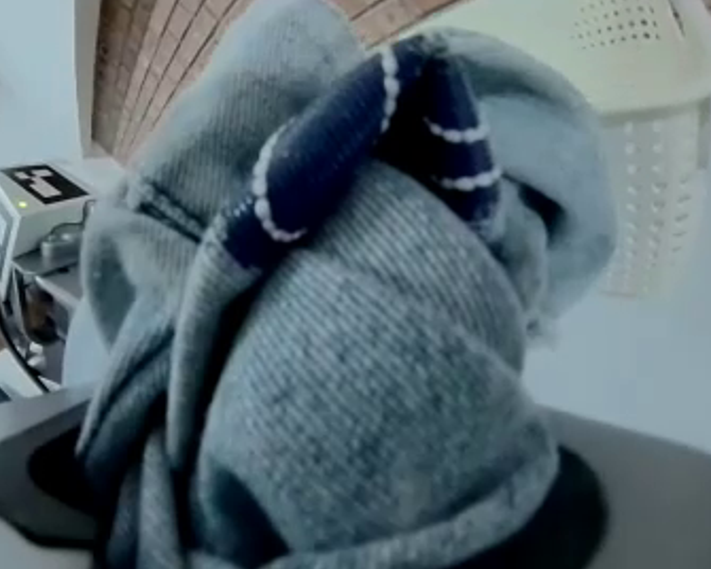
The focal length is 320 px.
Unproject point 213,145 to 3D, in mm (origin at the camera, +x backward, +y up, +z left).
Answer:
(-67, 33, 33)

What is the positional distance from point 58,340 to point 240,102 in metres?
0.194

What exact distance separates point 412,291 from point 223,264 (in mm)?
38

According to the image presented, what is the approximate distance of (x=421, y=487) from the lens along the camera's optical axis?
6.6 cm

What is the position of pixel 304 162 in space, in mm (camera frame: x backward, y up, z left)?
(-58, 23, 9)

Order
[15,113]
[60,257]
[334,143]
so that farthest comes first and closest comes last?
1. [15,113]
2. [60,257]
3. [334,143]

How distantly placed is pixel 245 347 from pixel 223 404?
1.4cm

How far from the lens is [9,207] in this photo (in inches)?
4.61

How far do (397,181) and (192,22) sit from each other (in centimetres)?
82.6

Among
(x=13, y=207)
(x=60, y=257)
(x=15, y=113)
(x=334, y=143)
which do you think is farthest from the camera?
(x=15, y=113)

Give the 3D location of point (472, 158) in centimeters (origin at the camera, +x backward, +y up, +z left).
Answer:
(-7.0, 2.8, -2.8)

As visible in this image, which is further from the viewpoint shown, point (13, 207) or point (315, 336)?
point (13, 207)

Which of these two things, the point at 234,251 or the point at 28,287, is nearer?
the point at 234,251

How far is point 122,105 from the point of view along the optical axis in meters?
0.989

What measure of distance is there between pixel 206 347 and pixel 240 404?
14mm

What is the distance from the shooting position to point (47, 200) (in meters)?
0.143

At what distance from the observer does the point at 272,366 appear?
6.3 cm

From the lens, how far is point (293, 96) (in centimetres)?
7.1

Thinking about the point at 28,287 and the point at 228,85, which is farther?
the point at 28,287

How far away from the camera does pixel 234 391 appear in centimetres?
6.4

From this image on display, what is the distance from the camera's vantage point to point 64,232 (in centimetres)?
15.3

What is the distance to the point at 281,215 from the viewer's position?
0.059 m

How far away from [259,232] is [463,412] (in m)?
0.055
